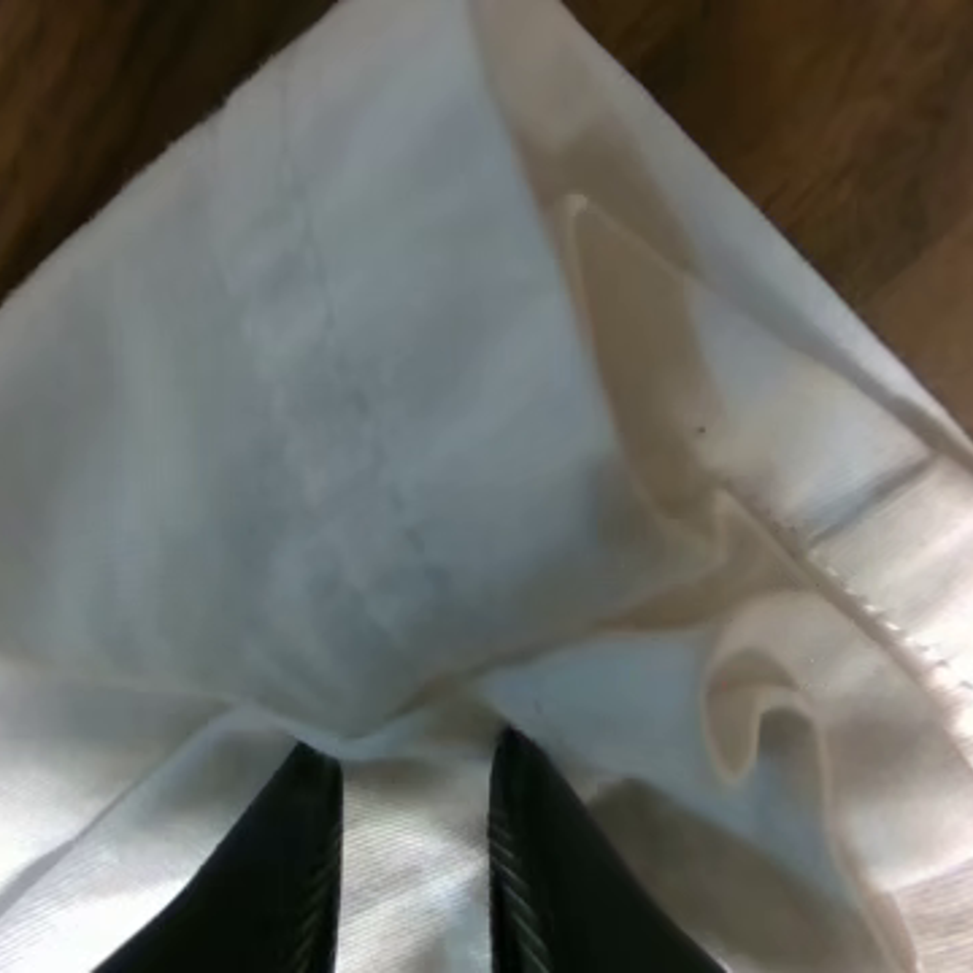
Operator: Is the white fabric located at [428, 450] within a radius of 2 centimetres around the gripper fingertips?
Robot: no
